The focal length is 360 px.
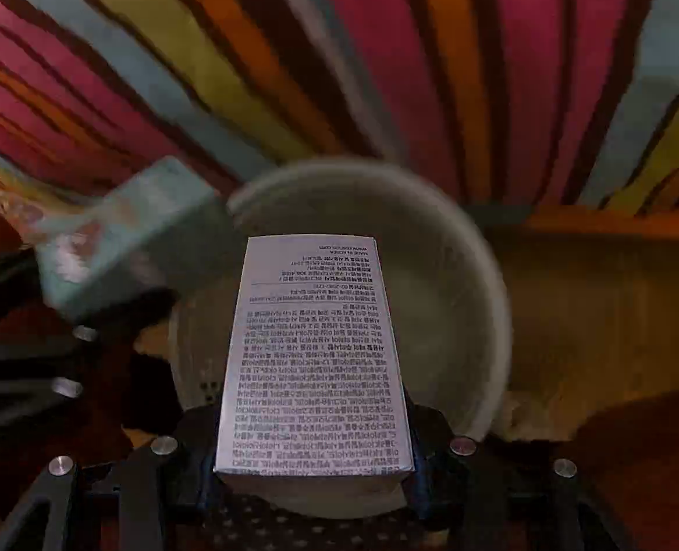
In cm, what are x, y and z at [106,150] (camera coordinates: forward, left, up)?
(21.6, 17.2, 9.7)

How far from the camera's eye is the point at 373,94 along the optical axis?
0.516ft

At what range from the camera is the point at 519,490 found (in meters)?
0.065

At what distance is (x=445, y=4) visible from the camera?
0.102 metres

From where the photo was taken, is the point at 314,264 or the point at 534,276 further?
the point at 534,276

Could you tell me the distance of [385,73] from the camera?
143 mm

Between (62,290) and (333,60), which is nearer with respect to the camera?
(62,290)

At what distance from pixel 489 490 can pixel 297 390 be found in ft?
0.176

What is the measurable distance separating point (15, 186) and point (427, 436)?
0.454 metres

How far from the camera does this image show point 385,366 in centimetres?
9.4

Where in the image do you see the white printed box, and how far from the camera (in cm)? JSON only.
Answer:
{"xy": [313, 367], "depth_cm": 9.3}

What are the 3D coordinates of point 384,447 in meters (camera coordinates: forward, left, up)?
(0.079, -0.011, -0.041)

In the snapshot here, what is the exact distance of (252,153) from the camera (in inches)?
8.70

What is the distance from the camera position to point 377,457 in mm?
77

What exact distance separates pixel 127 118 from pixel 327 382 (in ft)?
0.671

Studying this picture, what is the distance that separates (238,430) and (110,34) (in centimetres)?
18.6

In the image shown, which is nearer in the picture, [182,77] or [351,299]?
[351,299]

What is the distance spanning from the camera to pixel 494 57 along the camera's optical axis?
4.77 inches
